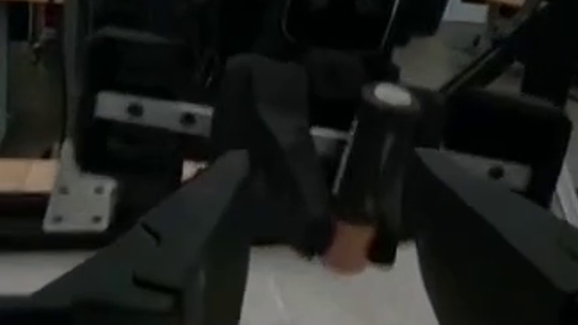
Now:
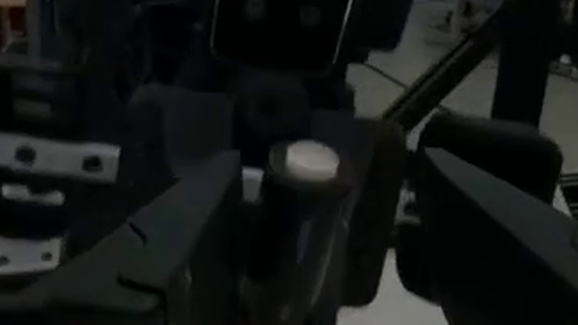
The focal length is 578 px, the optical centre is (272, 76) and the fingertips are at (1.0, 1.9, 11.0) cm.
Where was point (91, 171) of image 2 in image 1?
[187, 126]
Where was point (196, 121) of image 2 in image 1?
[281, 84]
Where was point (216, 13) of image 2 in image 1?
out of view
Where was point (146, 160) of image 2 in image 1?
[238, 116]
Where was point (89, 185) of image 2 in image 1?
[185, 137]
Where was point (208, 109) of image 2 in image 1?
[291, 74]
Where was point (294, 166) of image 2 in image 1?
[380, 94]
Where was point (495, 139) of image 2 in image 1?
[513, 105]
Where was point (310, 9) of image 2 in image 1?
out of view
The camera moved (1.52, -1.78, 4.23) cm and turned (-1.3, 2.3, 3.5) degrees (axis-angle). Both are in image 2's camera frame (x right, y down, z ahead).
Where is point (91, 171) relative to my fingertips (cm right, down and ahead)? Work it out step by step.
Match in image 1: (187, 126)
Lens distortion: small
Without the rotation = (187, 126) rotated by (1.3, -2.3, -3.5) degrees = (166, 119)
Shift in x = 166 - 91 = 75 px
Pixels from centre = 166 - 272 = -106 px
Depth = (focal length · move right - pixels from centre · move ahead) / shift = (578 · 1.52 - (-106) · 4.23) / 75 = (878.56 - (-448.38)) / 75 = 1326.94 / 75 = 17.7 cm
Right of the camera = (x - centre x) · depth / focal length = (91 - 272) · 17.7 / 578 = -5.5 cm
Down from the camera = (y - centre y) · depth / focal length = (171 - 76) · 17.7 / 578 = 2.9 cm
Offset = (right, down, depth) - fingertips = (-5.5, 2.9, 17.7) - (1.0, 1.9, 11.0) = (-6.5, 1.0, 6.7) cm
Between the fingers? no
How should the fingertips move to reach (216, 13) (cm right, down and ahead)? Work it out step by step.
Match in image 1: out of view, so can't triangulate
Estimated depth ≈ 18.8 cm
Right of the camera = (x - centre x) · depth / focal length = (216 - 272) · 18.8 / 578 = -1.8 cm
Down from the camera = (y - centre y) · depth / focal length = (13 - 76) · 18.8 / 578 = -2.0 cm
Offset = (right, down, depth) - fingertips = (-1.8, -2.0, 18.8) - (1.0, 1.9, 11.0) = (-2.8, -3.9, 7.8) cm
Between the fingers? no
